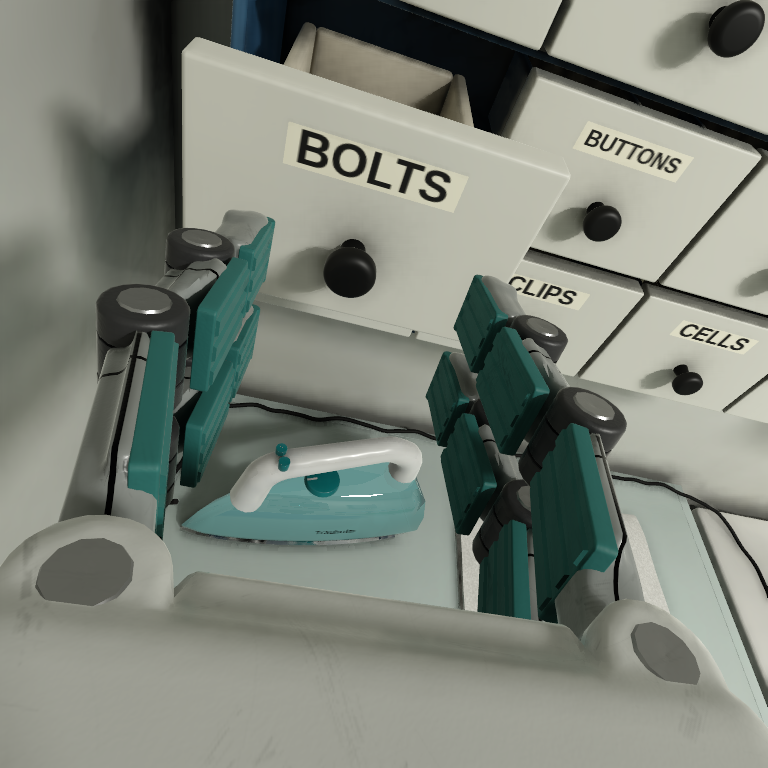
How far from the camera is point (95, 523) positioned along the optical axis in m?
0.052

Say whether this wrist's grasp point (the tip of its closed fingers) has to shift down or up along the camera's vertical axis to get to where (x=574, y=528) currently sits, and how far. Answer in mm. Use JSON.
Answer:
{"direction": "down", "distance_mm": 33}

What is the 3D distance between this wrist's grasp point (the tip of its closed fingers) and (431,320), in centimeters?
11.3

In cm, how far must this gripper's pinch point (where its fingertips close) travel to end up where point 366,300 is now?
10.3

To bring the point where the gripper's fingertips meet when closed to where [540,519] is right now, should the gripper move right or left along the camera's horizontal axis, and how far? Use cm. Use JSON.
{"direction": "right", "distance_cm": 3.6}

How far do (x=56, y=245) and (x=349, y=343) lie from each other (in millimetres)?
396

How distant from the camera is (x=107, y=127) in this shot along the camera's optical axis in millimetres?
341

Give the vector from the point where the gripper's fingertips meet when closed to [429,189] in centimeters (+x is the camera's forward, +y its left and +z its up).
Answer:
(5.5, -2.5, 6.6)

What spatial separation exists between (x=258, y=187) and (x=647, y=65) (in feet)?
0.703

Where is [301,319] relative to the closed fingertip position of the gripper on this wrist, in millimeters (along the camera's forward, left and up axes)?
(497, 96, 70)

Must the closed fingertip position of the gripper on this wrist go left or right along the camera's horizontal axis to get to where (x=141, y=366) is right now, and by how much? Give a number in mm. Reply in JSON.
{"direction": "left", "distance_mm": 28}

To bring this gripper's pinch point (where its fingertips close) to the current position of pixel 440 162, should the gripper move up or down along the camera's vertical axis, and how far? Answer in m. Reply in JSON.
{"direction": "up", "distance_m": 0.073}

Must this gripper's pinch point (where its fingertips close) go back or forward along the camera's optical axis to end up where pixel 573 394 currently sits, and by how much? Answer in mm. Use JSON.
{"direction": "back", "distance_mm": 42}

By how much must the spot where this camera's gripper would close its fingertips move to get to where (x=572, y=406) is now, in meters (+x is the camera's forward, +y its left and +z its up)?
(-0.046, -0.045, -0.016)

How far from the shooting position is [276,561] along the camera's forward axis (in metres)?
0.600

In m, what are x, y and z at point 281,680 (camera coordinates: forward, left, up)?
(0.043, 0.009, -0.025)

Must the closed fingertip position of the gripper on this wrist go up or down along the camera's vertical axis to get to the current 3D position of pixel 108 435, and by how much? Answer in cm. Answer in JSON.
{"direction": "down", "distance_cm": 1.8}

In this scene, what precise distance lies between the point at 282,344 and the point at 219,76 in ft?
1.681

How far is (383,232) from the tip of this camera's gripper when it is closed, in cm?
8.9

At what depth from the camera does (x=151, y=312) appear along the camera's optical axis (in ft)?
0.283
